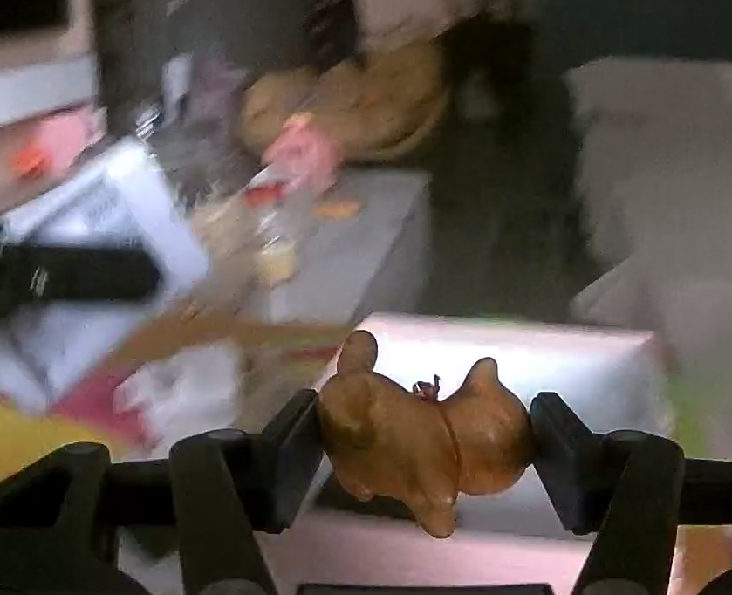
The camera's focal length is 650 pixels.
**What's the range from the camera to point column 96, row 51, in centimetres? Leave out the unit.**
276

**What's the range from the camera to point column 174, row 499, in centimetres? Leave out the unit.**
8

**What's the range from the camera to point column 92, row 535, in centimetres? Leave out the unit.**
7

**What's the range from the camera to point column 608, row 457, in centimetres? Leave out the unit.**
10

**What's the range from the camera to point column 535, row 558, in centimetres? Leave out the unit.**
24

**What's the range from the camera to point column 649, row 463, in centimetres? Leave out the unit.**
9

